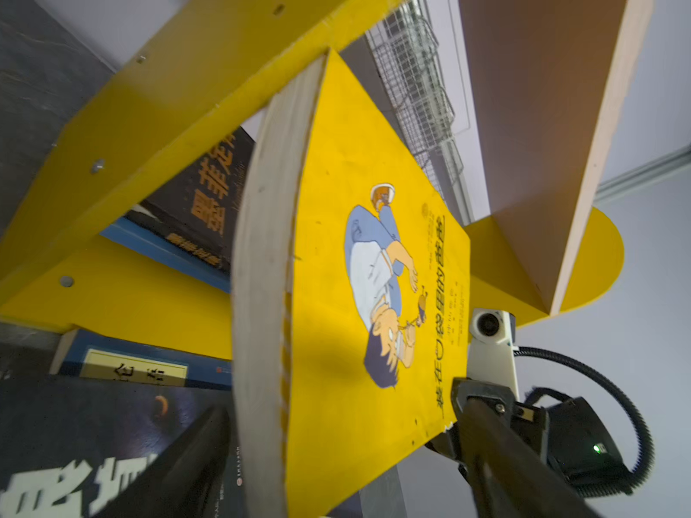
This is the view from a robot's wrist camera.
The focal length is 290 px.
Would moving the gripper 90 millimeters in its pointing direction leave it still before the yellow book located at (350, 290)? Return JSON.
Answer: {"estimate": false}
